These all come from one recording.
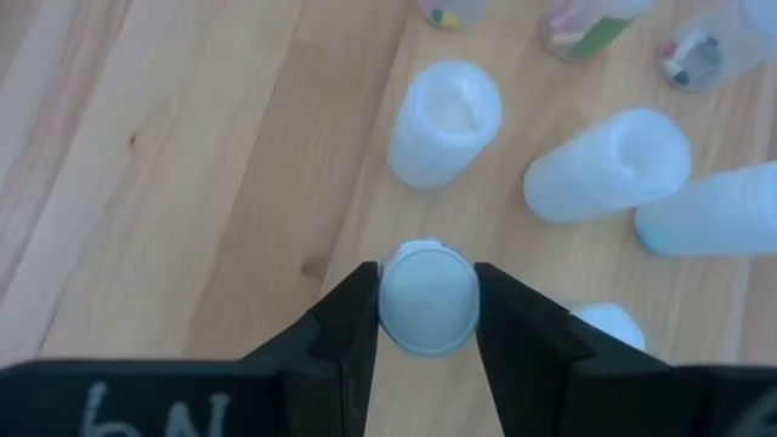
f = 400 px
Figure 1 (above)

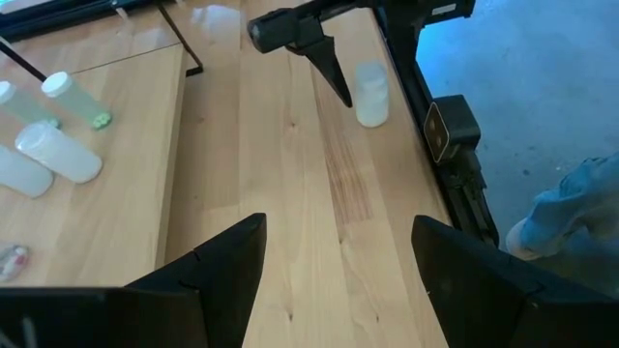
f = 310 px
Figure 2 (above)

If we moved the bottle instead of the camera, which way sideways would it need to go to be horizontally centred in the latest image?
Right
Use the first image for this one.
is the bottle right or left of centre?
Right
